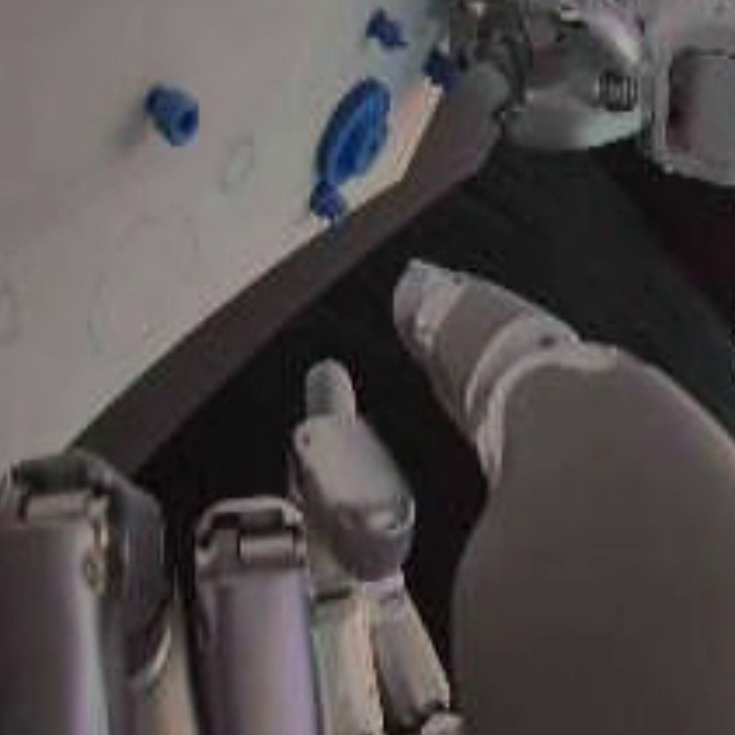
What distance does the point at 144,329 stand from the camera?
0.23 meters

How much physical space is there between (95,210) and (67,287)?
26 millimetres

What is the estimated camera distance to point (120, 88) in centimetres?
12.9

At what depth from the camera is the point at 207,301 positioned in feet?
0.90

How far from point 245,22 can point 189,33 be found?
28 millimetres

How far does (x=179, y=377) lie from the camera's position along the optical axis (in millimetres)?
313

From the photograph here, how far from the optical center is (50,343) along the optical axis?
0.17 meters

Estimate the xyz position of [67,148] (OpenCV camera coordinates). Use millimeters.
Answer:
(-89, -53, 124)

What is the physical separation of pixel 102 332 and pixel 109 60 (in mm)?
106

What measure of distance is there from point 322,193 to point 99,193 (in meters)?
0.17

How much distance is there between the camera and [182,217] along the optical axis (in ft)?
0.68

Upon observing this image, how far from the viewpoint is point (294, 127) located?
24.5 centimetres

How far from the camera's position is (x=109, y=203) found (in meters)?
0.16

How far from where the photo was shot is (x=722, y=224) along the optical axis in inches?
82.44

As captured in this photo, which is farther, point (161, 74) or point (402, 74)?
point (402, 74)

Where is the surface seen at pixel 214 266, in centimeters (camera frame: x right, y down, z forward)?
(-8.6, -4.6, 26.0)

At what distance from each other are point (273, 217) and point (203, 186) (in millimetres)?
85

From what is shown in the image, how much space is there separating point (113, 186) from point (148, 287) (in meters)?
0.06

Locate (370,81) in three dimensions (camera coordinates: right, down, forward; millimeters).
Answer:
(-2, -141, 278)
